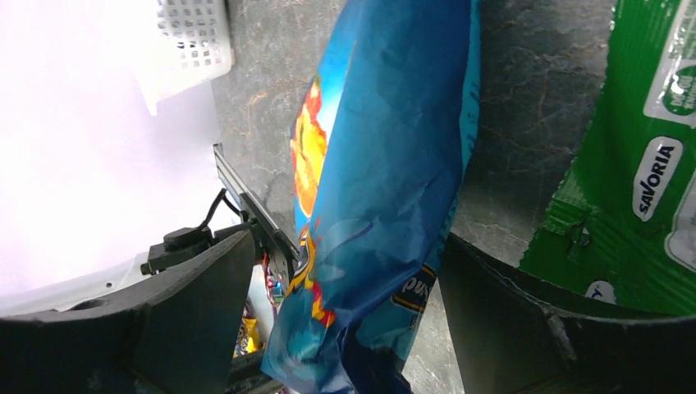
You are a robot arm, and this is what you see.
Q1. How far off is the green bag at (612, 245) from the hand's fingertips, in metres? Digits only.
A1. 0.092

